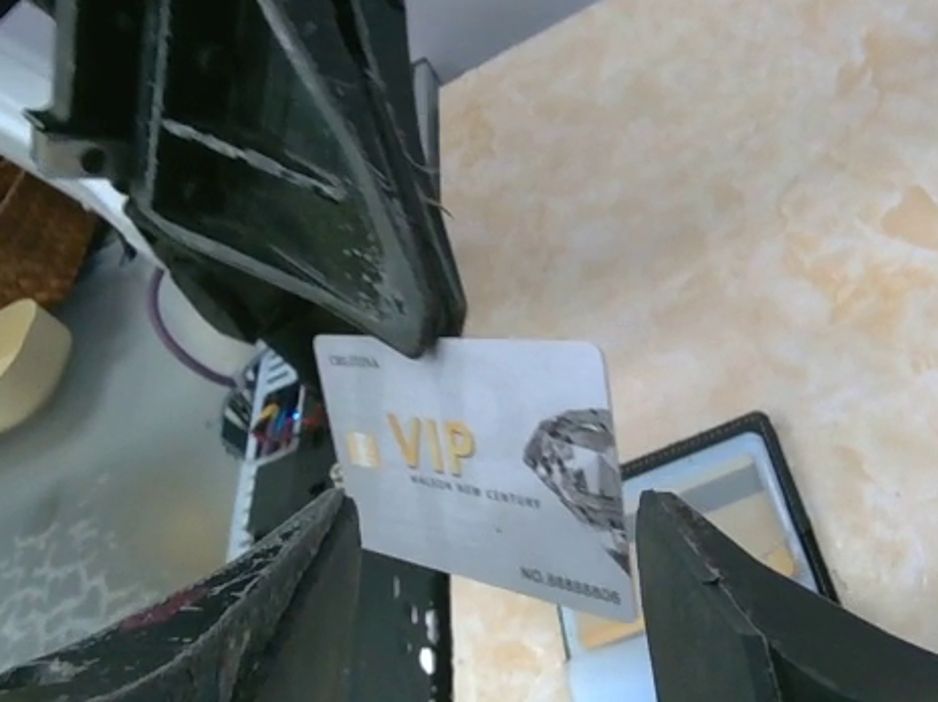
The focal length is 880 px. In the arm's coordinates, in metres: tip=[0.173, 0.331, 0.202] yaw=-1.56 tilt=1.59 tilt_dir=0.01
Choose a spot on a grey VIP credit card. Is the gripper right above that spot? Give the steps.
Grey VIP credit card: at (487, 462)
Spot straight below the gripper: (558, 569)
Gap right in the image ~ -0.009 m
Gap up in the image ~ 0.020 m
Image right, in the arm's axes = (cos(yaw), sin(yaw)) = (cos(-1.56), sin(-1.56)) = (0.011, -1.000)
Image up, in the arm's axes = (-sin(yaw), cos(yaw)) = (1.000, 0.011)
Move = gap right * image right + gap up * image up = -0.009 * (0.011, -1.000) + 0.020 * (1.000, 0.011) = (0.020, 0.009) m
Goal = tip + move = (0.173, 0.331) + (0.020, 0.009) = (0.193, 0.340) m
Distance to move = sqrt(0.020**2 + 0.009**2) = 0.022 m
Lined up (within 0.02 m)? 0.022 >= 0.02, so no
